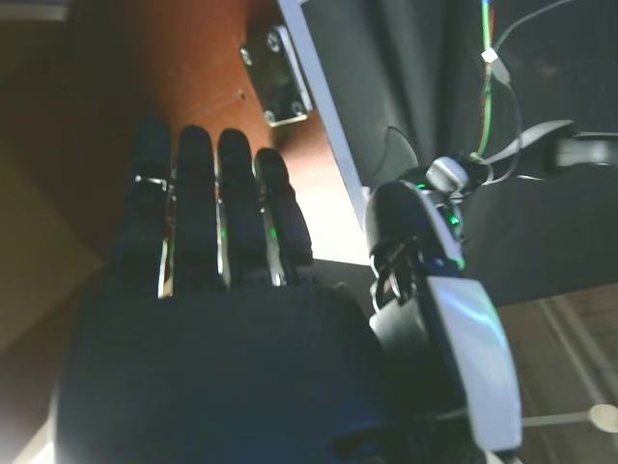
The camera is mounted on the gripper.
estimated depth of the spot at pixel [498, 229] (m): 0.912
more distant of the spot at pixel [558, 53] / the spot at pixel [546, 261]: spot at pixel [546, 261]
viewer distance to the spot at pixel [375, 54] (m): 0.711
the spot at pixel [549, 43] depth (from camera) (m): 0.664
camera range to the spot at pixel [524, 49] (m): 0.672
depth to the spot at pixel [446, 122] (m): 0.769
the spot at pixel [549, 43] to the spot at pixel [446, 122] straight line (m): 0.276
